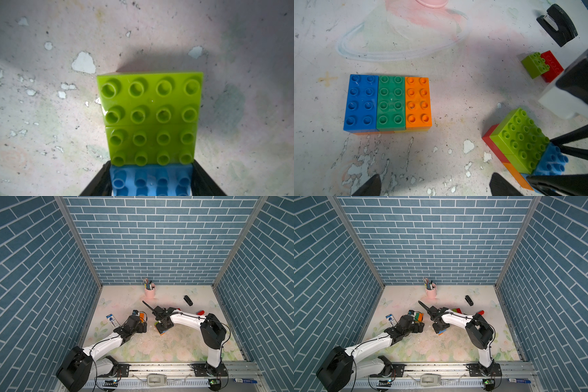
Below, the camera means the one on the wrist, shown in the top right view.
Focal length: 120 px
From one end to the other, the black stapler at (x=558, y=24) is roughly 9.6 centimeters.
Relative to the camera, the orange base brick at (x=517, y=176) sits at a depth of 17.2 centimeters.
The camera is separated from the dark blue brick at (x=361, y=102) by 13.3 centimeters.
The estimated depth of the orange top brick at (x=418, y=102) from the camera is 14.7 centimeters.
